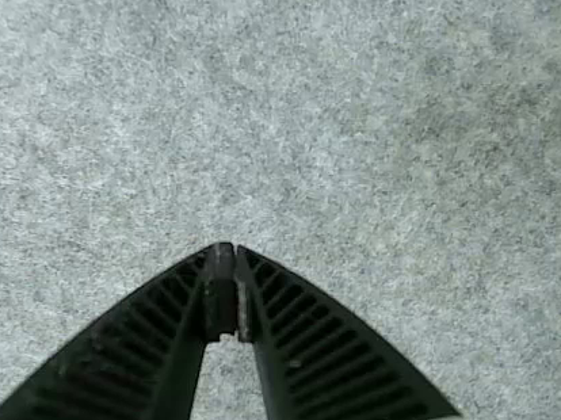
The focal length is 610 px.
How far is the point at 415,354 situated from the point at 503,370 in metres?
0.032

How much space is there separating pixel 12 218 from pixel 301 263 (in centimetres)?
9.8

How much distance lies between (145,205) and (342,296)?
2.90 inches

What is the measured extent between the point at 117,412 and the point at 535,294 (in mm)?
168

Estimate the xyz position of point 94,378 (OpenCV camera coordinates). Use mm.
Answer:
(-27, 24, 91)

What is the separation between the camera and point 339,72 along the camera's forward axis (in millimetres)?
188

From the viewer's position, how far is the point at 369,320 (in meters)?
0.218

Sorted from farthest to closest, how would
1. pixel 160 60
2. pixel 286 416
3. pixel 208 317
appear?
pixel 160 60 > pixel 208 317 > pixel 286 416

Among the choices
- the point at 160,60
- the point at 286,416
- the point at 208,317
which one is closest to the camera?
the point at 286,416

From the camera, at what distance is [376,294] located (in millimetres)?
214

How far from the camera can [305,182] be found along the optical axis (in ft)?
0.657

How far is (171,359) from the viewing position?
9.8 cm

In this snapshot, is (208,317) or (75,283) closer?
(208,317)

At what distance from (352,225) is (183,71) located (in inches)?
2.93

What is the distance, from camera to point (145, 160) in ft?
0.648

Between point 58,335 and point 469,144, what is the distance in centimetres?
15.5

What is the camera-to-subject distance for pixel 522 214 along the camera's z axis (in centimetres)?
20.4

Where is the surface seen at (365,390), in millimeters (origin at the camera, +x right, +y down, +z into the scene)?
(12, 26, 91)

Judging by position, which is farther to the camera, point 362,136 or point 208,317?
point 362,136

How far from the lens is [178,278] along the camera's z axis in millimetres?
120

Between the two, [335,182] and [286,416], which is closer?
[286,416]

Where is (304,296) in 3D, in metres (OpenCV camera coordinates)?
(0.004, 0.015, 0.113)

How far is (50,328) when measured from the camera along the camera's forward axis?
0.220 metres
